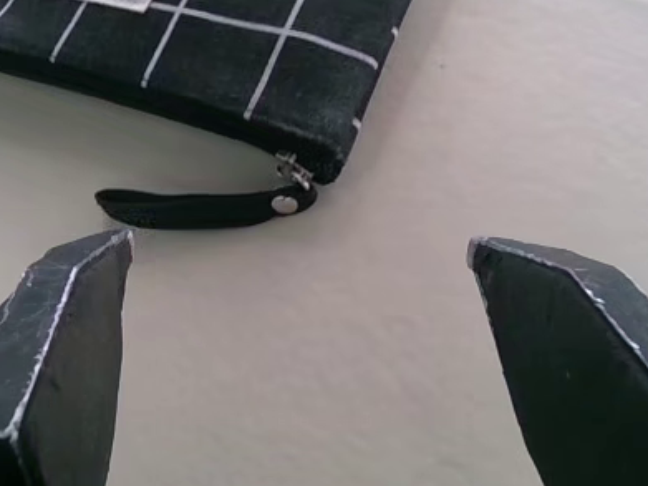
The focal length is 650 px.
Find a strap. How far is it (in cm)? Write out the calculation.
Location: (153, 211)
Edge pixels: (105, 210), (312, 205)
Span in the image = sqrt((312 - 105)^2 + (210 - 205)^2) = 207 px
Physical span: about 6.6 cm
Distance = focal length * physical span / span in the image = 650 * 6.6 / 207 = 20.7 cm
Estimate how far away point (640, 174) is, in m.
0.168
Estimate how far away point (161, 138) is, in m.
0.218
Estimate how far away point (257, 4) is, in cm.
21.2
